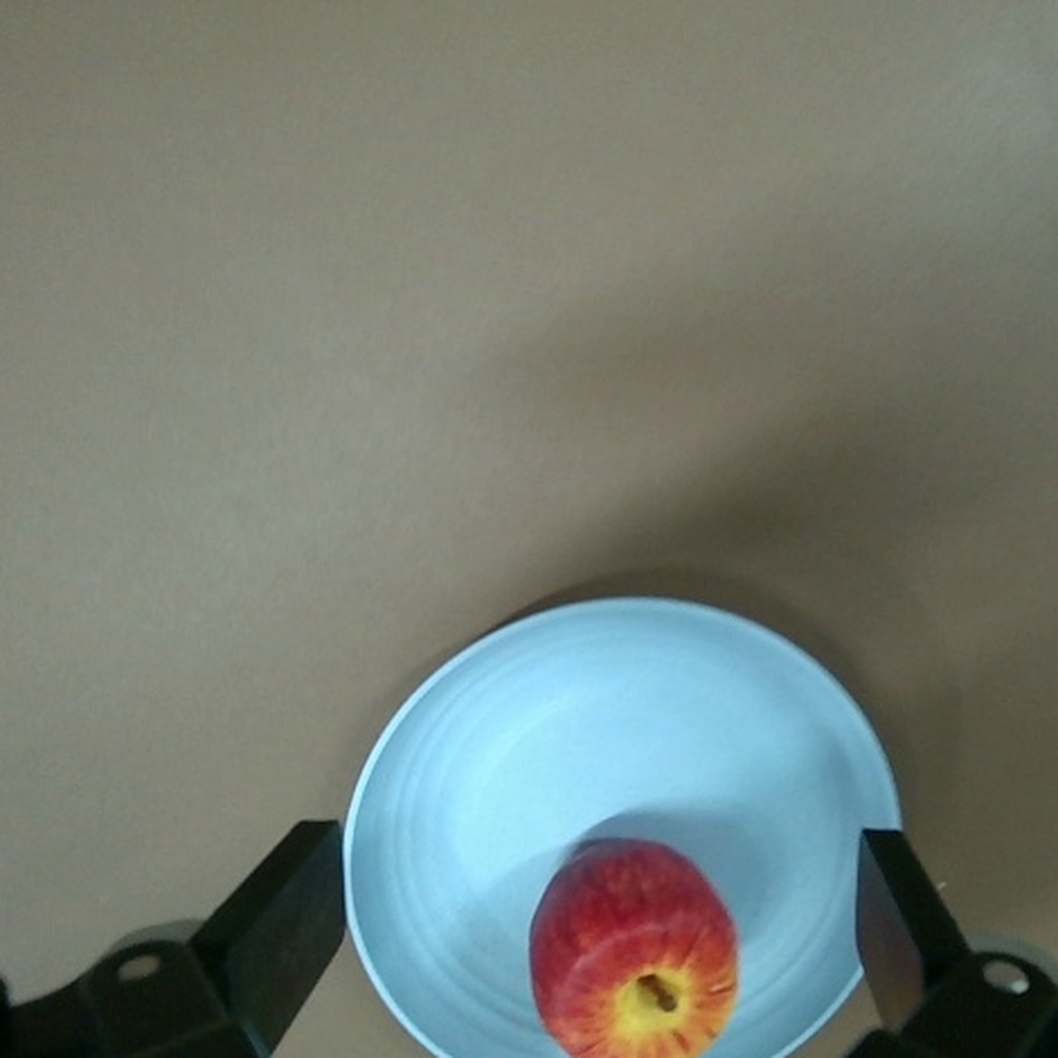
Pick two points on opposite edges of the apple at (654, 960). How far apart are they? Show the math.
True span ≈ 6.7 cm
Endpoints: (530, 960), (737, 960)
Apparent span = 737 − 530 = 207 px
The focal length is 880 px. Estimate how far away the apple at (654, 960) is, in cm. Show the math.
Depth = focal length × true span / apparent span = 880 × 6.7 / 207 = 28.5 cm
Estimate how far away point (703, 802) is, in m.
0.330
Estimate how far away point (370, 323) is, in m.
0.296
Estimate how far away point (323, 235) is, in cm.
29.0
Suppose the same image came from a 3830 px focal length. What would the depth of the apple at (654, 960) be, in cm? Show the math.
Depth = focal length × true span / apparent span = 3830 × 6.7 / 207 = 124.0 cm
